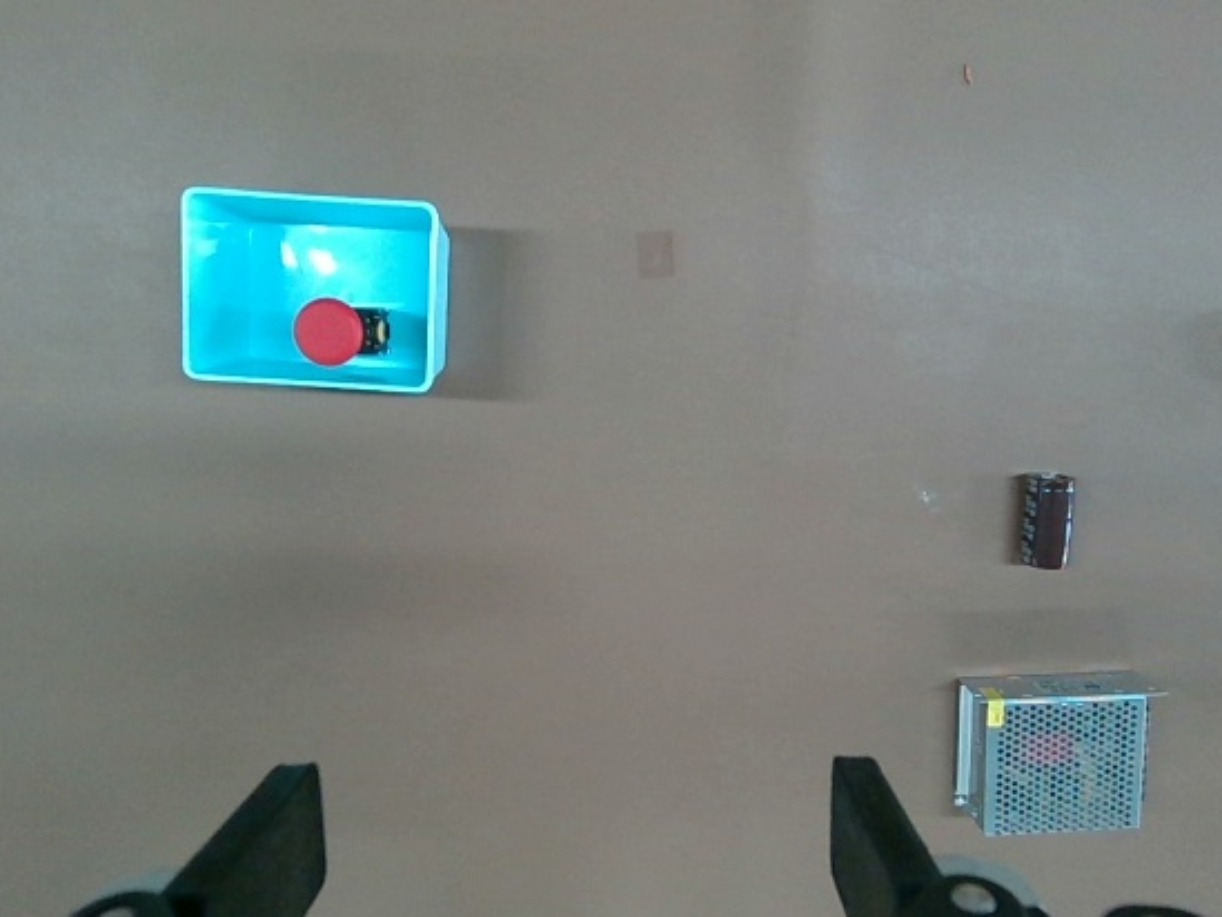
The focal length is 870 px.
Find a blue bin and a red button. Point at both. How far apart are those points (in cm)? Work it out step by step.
Blue bin: pixel (265, 254), depth ≈ 55.7 cm
Red button: pixel (326, 328), depth ≈ 48.8 cm
Gap across the image ≈ 8.7 cm
Depth gap = 55.7 − 48.8 = 6.9 cm
Total distance = √(gap across the image² + depth gap²) = √(8.7² + 6.9²) = 11.1 cm
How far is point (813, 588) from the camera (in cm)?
59.7
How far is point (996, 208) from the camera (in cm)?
56.3
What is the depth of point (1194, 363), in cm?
58.1
